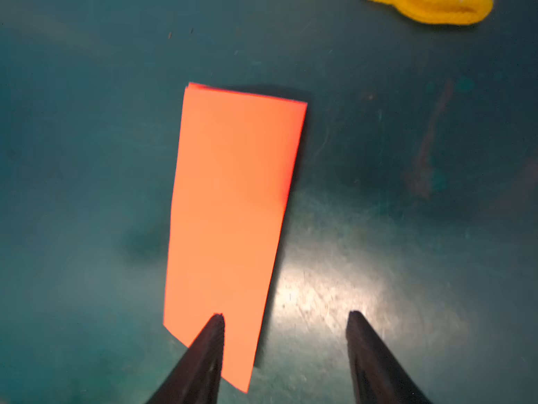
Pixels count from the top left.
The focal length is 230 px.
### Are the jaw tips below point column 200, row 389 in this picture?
No

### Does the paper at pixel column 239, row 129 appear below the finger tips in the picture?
No

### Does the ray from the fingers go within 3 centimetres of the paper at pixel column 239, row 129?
No

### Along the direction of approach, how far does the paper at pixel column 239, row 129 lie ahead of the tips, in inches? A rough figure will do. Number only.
4

